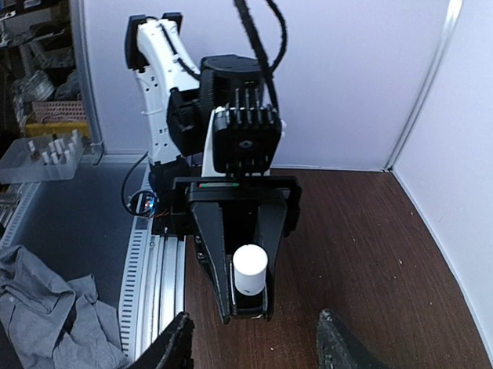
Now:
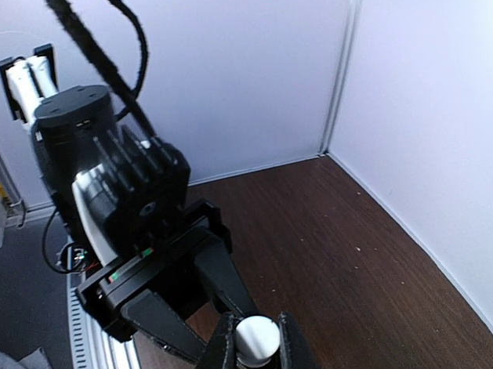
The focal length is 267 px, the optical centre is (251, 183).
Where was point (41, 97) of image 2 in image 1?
[176, 54]
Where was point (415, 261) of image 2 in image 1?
[446, 287]
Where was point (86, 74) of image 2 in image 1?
[200, 43]
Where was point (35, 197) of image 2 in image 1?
[116, 142]
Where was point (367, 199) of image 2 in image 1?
[418, 220]
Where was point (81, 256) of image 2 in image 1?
[151, 204]
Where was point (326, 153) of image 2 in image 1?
[390, 170]
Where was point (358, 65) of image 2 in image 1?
[437, 95]
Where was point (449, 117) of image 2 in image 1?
out of view
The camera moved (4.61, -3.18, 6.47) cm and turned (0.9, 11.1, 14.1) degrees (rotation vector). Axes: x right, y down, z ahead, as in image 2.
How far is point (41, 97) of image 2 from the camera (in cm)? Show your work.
In image 1: (176, 54)
Lens distortion: too large to triangulate
Depth by eye: about 24.1 cm
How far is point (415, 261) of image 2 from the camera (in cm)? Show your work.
In image 1: (446, 287)
Lens distortion: too large to triangulate
Depth by eye: about 56.2 cm
